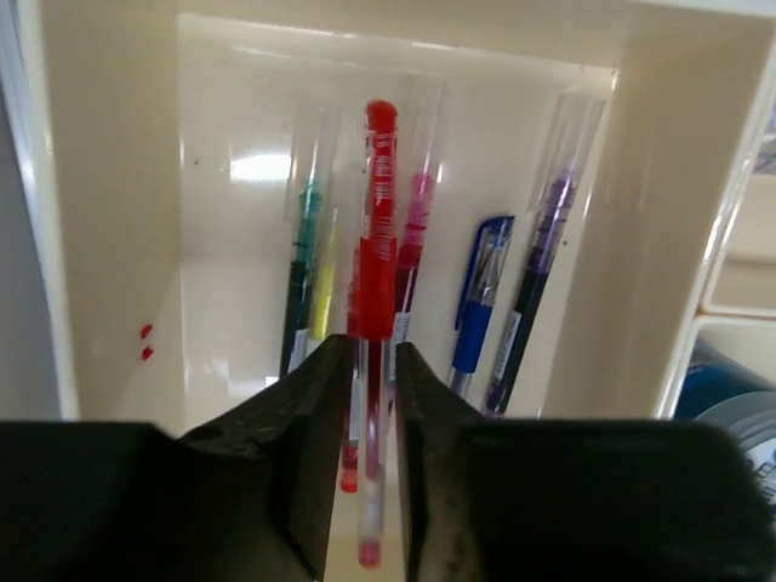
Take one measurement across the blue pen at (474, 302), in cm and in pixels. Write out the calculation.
Actual size ≈ 1.3 cm
Endpoints: (460, 299), (492, 307)
Size in pixels = √((492 - 460)² + (307 - 299)²) = 33 px
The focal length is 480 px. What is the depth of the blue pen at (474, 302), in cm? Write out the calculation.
Distance = focal length × actual size / size in pixels = 480 × 1.3 / 33 = 18.9 cm
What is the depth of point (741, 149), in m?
0.12
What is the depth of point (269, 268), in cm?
18.6
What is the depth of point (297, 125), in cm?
17.1
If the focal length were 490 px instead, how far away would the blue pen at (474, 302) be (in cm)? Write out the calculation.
Distance = focal length × actual size / size in pixels = 490 × 1.3 / 33 = 19.3 cm
